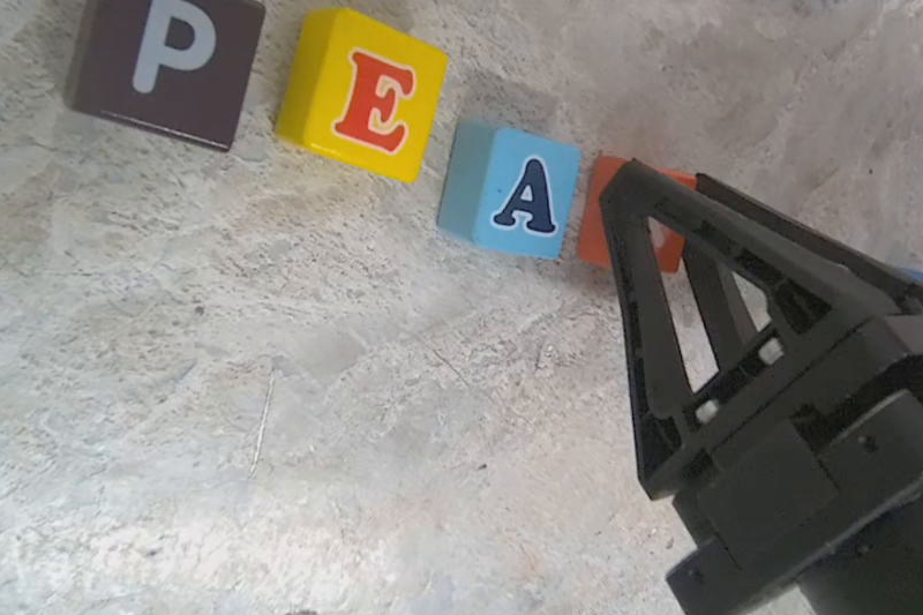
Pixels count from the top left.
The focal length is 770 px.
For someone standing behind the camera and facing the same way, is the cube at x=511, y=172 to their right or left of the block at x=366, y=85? Right.
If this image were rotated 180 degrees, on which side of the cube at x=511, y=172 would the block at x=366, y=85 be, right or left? Right.
